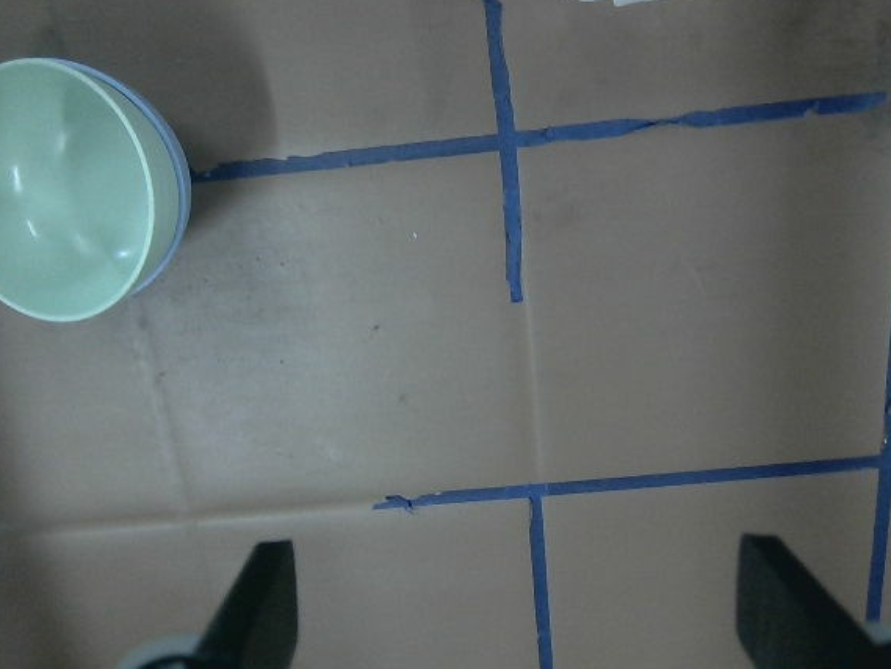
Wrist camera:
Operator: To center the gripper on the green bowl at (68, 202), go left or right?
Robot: left
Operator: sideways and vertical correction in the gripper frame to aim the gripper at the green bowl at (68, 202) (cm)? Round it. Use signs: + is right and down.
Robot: -25, -9
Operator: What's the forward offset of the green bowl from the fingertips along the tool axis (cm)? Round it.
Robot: 29
